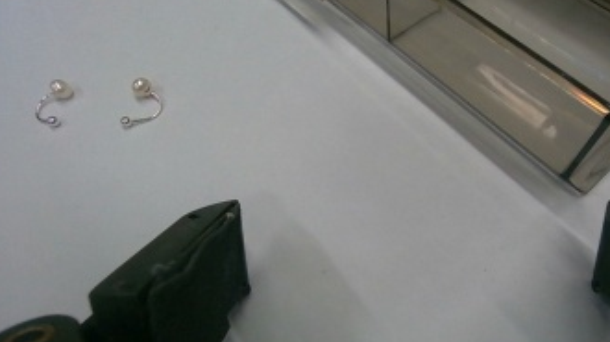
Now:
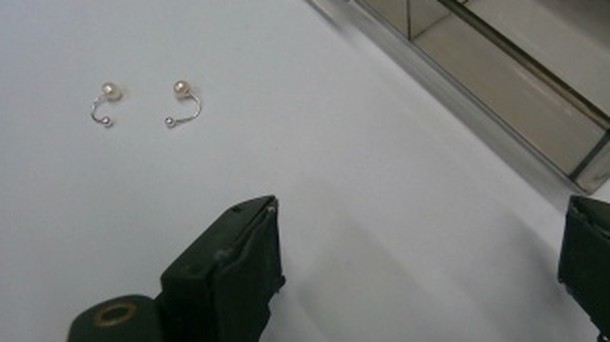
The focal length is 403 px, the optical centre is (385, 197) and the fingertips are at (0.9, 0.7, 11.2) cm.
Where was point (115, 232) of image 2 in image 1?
[52, 242]
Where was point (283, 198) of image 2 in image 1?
[250, 203]
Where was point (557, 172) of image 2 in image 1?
[548, 172]
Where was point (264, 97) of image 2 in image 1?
[233, 97]
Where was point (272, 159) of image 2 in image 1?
[239, 162]
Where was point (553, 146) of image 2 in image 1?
[543, 143]
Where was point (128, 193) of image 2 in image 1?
[72, 199]
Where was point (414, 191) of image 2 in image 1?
[397, 193]
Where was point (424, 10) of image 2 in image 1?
[403, 12]
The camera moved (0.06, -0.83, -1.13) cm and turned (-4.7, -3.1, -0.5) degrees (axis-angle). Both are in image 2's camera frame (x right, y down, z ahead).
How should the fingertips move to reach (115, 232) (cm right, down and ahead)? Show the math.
Match in image 1: (52, 242)
Lens distortion: small
With the camera's turn undone = (52, 242) rotated by (4.7, 3.1, 0.5) degrees = (89, 205)
Disparity in y = 205 - 232 = -27 px
Pixels from centre = 205 - 197 = 8 px
Depth = (focal length * move down - pixels from centre * move ahead) / disparity = (403 * (-0.83) - 8 * (-1.13)) / (-27) = (-334.49 - (-9.04)) / (-27) = -325.45 / (-27) = 12.1 cm
Right of the camera = (x - centre x) * depth / focal length = (115 - 385) * 12.1 / 403 = -8.1 cm
Down from the camera = (y - centre y) * depth / focal length = (232 - 197) * 12.1 / 403 = 1.1 cm
Offset = (right, down, depth) - fingertips = (-8.1, 1.1, 12.1) - (0.9, 0.7, 11.2) = (-9.0, 0.4, 0.9) cm
Would the fingertips close on that exact spot? no
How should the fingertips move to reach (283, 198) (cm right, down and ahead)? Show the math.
Match in image 1: (250, 203)
Lens distortion: small
With the camera's turn undone = (250, 203) rotated by (4.7, 3.1, 0.5) degrees = (274, 169)
Disparity in y = 169 - 198 = -29 px
Pixels from centre = 169 - 197 = -28 px
Depth = (focal length * move down - pixels from centre * move ahead) / disparity = (403 * (-0.83) - (-28) * (-1.13)) / (-29) = (-334.49 - 31.64) / (-29) = -366.13 / (-29) = 12.6 cm
Right of the camera = (x - centre x) * depth / focal length = (283 - 385) * 12.6 / 403 = -3.2 cm
Down from the camera = (y - centre y) * depth / focal length = (198 - 197) * 12.6 / 403 = 0.0 cm
Offset = (right, down, depth) - fingertips = (-3.2, 0.0, 12.6) - (0.9, 0.7, 11.2) = (-4.1, -0.7, 1.4) cm
Would the fingertips close on that exact spot? no
